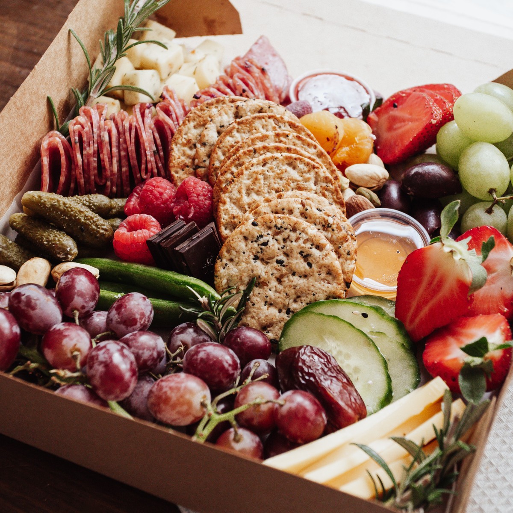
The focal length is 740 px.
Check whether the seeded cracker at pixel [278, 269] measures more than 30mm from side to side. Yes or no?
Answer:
Yes
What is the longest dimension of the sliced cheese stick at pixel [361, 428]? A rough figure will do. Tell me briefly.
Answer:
73mm, roughly.
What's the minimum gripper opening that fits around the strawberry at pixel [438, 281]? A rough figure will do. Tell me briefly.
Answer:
Maybe 32mm.
